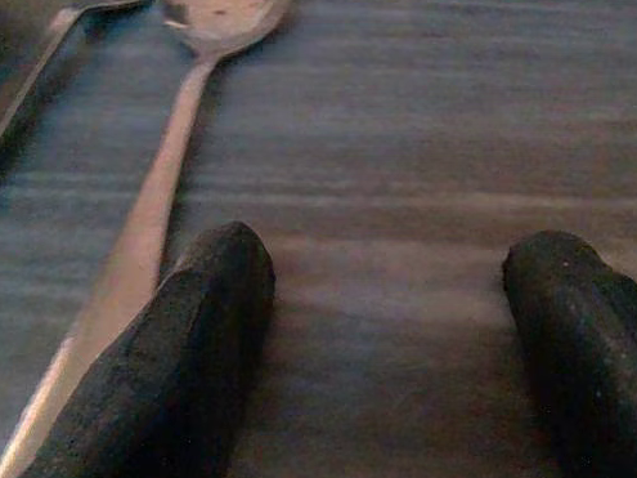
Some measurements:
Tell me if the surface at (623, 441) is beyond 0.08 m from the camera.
no
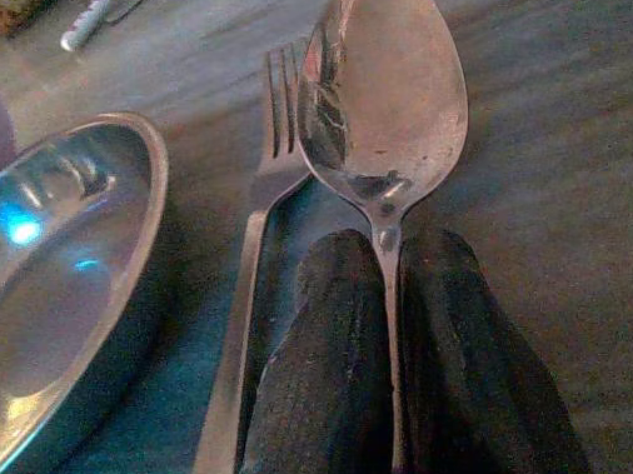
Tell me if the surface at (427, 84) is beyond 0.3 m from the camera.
no
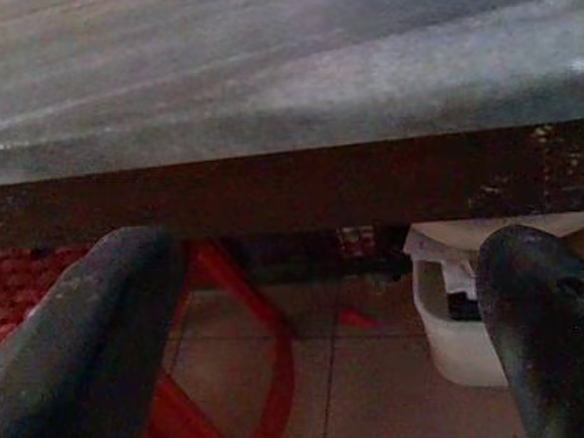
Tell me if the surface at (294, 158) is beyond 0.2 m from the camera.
no
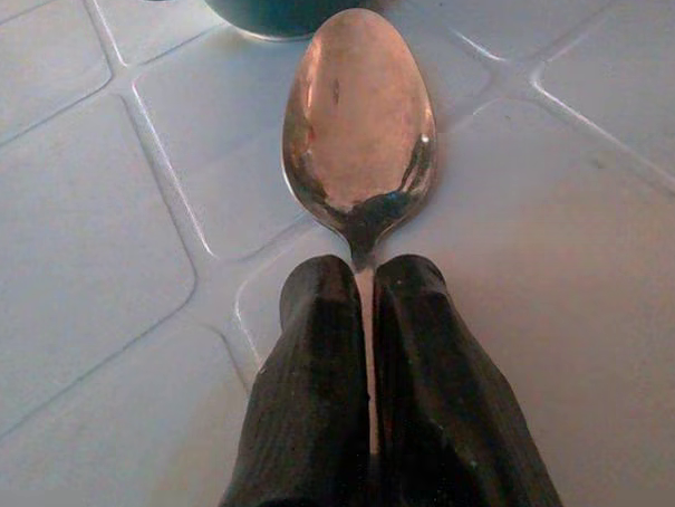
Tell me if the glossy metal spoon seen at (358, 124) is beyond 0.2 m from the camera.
no
